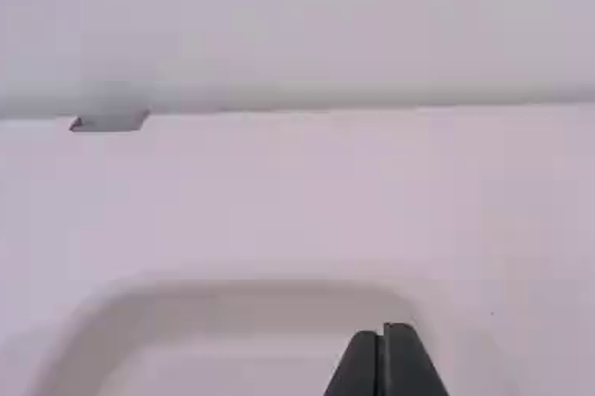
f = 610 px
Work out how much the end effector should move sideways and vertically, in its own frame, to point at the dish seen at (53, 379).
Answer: 0.154 m to the left / 0.152 m down.
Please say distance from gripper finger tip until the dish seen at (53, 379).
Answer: About 0.254 m.
